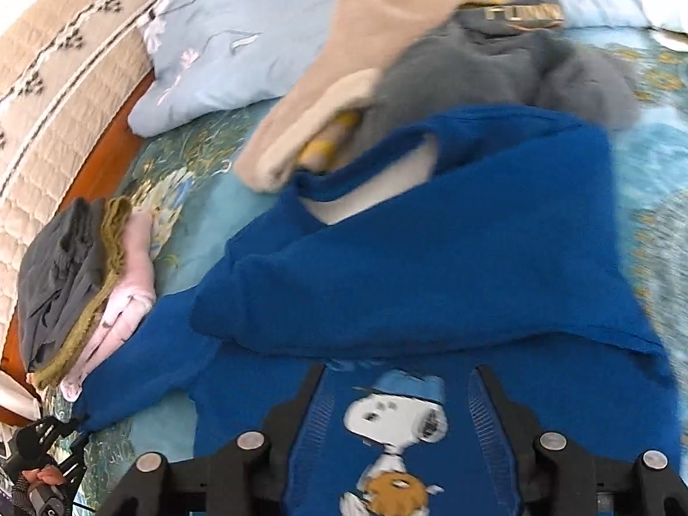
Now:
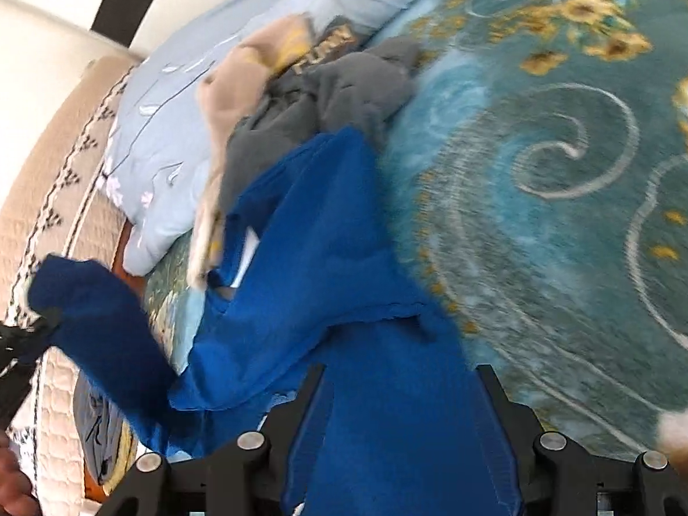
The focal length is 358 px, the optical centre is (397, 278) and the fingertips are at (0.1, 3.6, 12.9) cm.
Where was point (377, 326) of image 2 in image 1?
[602, 349]
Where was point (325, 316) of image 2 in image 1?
[557, 319]
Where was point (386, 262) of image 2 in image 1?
[625, 290]
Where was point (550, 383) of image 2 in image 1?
out of view
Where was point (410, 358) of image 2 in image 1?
[639, 395]
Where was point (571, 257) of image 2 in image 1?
out of view
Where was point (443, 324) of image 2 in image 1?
[668, 371]
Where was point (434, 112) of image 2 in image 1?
[654, 158]
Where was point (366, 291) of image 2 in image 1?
[614, 314]
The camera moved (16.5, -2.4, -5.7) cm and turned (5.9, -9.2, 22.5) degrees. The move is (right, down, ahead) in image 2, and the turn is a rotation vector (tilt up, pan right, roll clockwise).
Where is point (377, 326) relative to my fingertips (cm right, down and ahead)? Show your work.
Match in image 1: (602, 349)
Lens distortion: too large to triangulate
Depth by eye ≈ 20.9 cm
Right of the camera = (x - centre x) * depth / focal length = (377 - 397) * 20.9 / 358 = -1.2 cm
Down from the camera = (y - centre y) * depth / focal length = (326 - 278) * 20.9 / 358 = 2.8 cm
Offset = (right, down, depth) - fingertips = (-1.2, 2.8, 20.9) - (0.1, 3.6, 12.9) = (-1.3, -0.8, 8.0) cm
Between the fingers? no
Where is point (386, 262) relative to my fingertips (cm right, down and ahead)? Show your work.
Match in image 1: (625, 290)
Lens distortion: too large to triangulate
Depth by eye ≈ 21.6 cm
Right of the camera = (x - centre x) * depth / focal length = (386 - 397) * 21.6 / 358 = -0.7 cm
Down from the camera = (y - centre y) * depth / focal length = (262 - 278) * 21.6 / 358 = -1.0 cm
Offset = (right, down, depth) - fingertips = (-0.7, -1.0, 21.6) - (0.1, 3.6, 12.9) = (-0.8, -4.6, 8.7) cm
Between the fingers? no
